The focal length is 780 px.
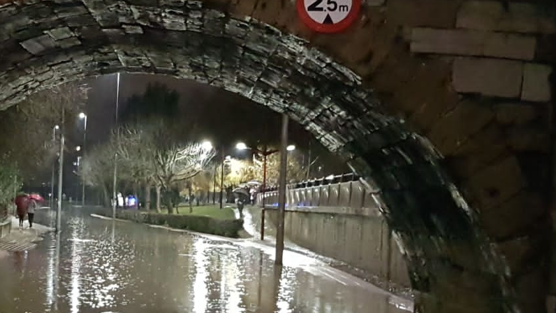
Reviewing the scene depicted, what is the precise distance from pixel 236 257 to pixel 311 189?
181 inches

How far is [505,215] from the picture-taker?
7210mm

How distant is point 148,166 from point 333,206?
3229 cm

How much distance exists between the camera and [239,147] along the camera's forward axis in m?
45.5

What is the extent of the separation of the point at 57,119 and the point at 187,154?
2417 cm

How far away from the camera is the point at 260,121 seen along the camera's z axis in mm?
43187

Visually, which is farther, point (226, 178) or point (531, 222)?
point (226, 178)

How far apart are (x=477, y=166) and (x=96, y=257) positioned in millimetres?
18423

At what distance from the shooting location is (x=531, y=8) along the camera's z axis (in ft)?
24.4

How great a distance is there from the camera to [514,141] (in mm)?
7289

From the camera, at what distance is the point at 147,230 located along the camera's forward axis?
4430cm

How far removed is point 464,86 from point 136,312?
24.6 ft

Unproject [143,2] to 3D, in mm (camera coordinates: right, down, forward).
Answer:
(-1352, -1532, 7862)

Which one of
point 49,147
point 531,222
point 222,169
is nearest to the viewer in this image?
point 531,222

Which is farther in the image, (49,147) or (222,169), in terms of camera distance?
(222,169)

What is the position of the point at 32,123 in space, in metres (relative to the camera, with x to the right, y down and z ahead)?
(-8.44, -1.17, 26.16)

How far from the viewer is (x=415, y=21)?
736 cm

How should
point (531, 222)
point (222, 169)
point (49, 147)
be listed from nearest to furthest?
point (531, 222), point (49, 147), point (222, 169)

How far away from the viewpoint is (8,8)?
7.44 meters

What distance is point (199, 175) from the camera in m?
65.4

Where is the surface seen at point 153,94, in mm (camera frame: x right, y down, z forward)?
(-9532, -4769, 59581)

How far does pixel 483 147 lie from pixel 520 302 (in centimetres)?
138
